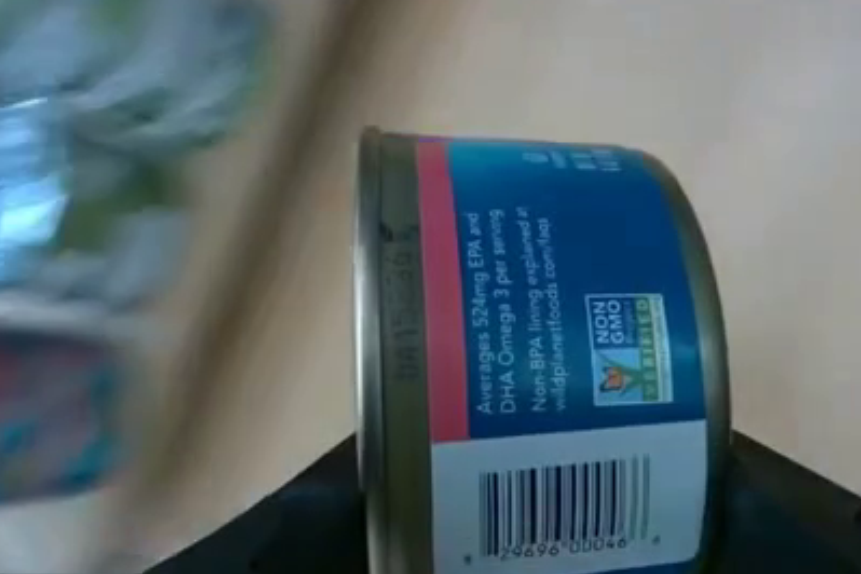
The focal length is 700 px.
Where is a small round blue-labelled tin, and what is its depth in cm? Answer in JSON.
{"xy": [542, 376], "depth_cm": 8.1}
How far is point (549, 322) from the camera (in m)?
0.08
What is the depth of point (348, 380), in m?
0.32
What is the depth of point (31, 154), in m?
0.27
